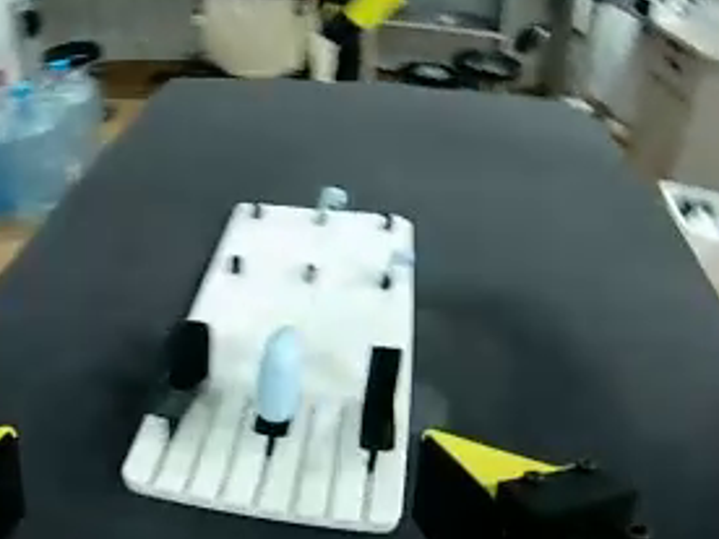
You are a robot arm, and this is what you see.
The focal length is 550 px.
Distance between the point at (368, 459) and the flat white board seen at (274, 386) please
73 mm
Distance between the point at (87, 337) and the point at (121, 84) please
2747 mm
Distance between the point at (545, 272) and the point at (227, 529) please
338 mm
